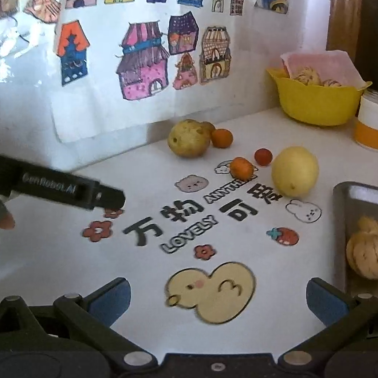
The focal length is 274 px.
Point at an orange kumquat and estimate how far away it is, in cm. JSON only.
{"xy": [242, 167], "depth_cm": 32.3}
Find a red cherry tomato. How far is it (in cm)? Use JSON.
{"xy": [263, 156], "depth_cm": 36.3}
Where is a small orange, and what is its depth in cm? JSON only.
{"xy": [222, 138], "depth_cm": 39.8}
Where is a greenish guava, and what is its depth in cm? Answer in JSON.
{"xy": [188, 138], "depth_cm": 34.1}
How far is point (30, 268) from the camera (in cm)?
20.2
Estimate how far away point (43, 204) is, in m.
0.276
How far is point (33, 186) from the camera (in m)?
0.136
